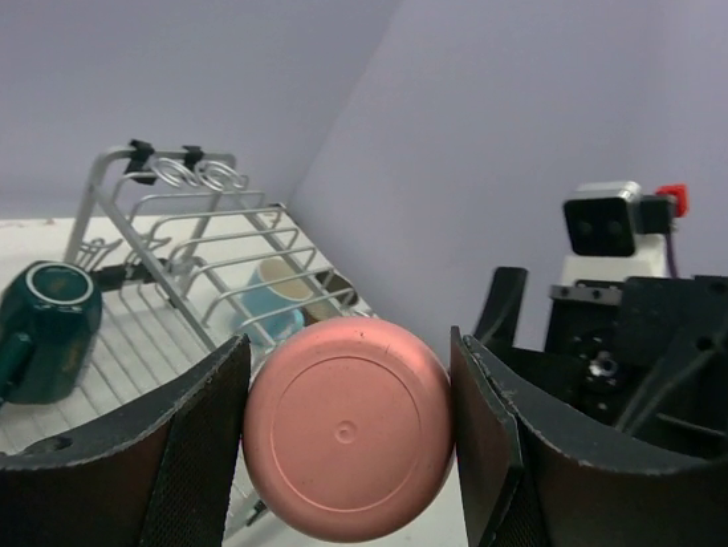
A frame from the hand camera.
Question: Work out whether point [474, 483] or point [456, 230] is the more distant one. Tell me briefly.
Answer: Point [456, 230] is more distant.

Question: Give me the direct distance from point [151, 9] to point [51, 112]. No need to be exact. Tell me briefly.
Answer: It comes to 17 centimeters.

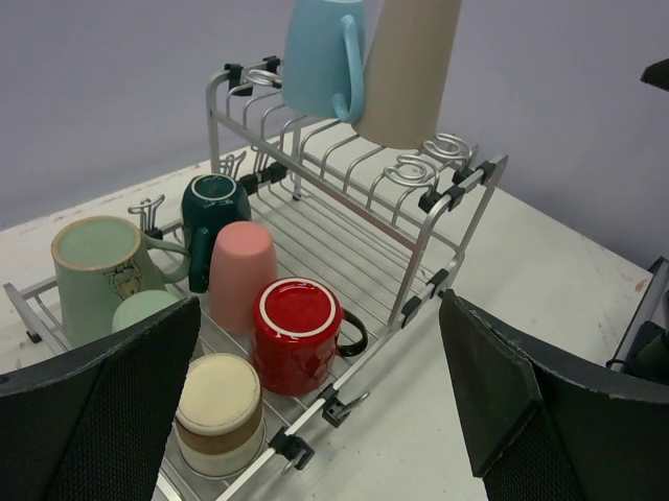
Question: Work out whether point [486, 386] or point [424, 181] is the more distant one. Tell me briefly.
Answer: Point [424, 181] is more distant.

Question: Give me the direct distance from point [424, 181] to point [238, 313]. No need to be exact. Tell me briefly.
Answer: It comes to 23 centimeters.

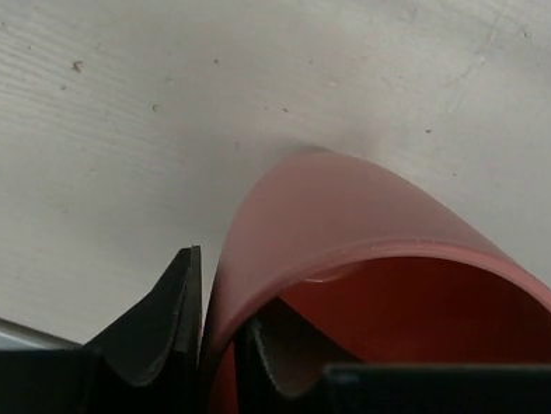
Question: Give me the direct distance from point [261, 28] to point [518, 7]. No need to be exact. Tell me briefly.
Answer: It comes to 9 centimeters.

